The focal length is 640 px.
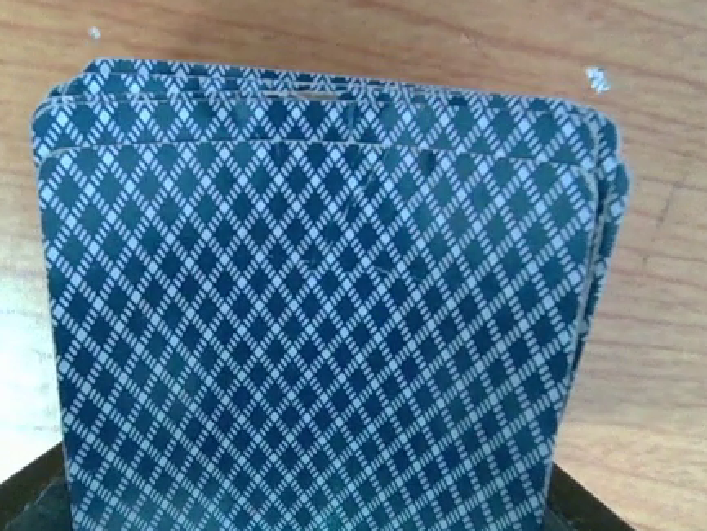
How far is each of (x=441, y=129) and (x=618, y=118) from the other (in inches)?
2.01

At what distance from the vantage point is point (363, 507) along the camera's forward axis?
0.242 ft

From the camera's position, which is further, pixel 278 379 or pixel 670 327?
pixel 670 327

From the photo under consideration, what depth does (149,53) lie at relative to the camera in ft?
0.282

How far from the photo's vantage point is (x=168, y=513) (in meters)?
0.071

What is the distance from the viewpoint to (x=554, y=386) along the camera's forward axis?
0.230ft

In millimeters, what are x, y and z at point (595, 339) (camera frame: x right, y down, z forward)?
(41, 12, 112)

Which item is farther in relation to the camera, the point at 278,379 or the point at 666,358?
the point at 666,358

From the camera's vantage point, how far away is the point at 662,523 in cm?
12.8

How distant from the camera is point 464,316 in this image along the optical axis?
0.067 meters

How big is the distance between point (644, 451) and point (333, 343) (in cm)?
8.2

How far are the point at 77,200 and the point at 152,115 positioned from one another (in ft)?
0.036

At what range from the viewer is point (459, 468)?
7.3 cm

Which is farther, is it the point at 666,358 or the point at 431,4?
the point at 666,358

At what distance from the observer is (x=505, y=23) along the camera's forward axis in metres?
0.093

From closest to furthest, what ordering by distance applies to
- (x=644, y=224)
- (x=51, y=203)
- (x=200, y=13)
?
(x=51, y=203)
(x=200, y=13)
(x=644, y=224)

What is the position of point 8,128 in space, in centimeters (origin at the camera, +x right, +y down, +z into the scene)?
(-4.9, -1.9, 8.6)

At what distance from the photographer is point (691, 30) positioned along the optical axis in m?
0.098

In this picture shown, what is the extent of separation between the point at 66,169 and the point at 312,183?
2.4 centimetres

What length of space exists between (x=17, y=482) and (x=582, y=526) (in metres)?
0.060

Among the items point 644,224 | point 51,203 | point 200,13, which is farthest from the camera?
point 644,224

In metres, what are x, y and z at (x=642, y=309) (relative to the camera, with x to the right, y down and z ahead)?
(0.048, 0.007, 0.112)
